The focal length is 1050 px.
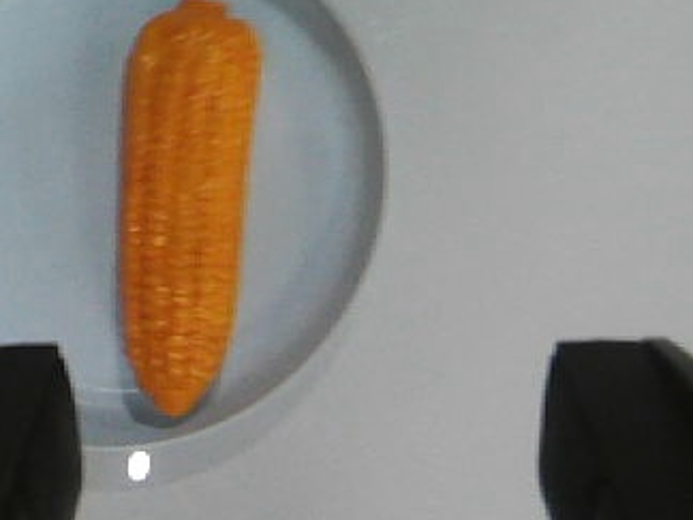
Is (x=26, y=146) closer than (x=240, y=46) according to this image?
No

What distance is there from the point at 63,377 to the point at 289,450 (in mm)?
276

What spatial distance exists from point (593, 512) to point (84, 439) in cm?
30.7

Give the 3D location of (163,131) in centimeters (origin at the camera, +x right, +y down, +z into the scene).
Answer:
(-5.8, -4.1, 33.0)

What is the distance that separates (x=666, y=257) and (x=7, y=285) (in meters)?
0.236

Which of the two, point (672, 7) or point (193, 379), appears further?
point (672, 7)

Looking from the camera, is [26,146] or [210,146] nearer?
[210,146]

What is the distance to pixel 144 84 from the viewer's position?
0.332m

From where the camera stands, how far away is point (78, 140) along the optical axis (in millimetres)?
377

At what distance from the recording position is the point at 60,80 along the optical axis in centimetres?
37.6

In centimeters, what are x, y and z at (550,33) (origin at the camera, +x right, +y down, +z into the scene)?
(7.6, -8.4, 38.9)

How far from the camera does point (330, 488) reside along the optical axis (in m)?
0.381

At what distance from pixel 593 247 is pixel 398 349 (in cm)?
7.9

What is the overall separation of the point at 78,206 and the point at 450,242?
5.31 inches

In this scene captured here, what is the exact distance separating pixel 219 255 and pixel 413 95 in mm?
99

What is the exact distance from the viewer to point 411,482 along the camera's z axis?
38.3 cm

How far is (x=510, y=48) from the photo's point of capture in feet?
1.271

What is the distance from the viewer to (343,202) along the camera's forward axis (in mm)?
380

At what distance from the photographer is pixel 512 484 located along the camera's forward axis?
38.6 cm

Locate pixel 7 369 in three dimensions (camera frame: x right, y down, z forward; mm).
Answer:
(-34, 11, 105)

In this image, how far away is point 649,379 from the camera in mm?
107
